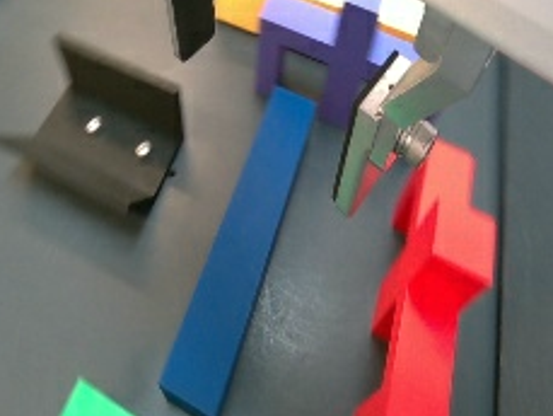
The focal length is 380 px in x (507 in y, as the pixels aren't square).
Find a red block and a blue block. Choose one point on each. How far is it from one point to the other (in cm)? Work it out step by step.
Red block: pixel (445, 262), depth ≈ 19.2 cm
Blue block: pixel (201, 366), depth ≈ 22.7 cm
Difference across the image ≈ 13.9 cm
Depth difference = 22.7 - 19.2 = 3.5 cm
Total distance = √(difference across the image² + depth difference²) = √(13.9² + 3.5²) = 14.3 cm
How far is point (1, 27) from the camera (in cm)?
39.3
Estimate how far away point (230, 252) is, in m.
0.258
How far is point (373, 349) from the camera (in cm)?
27.1
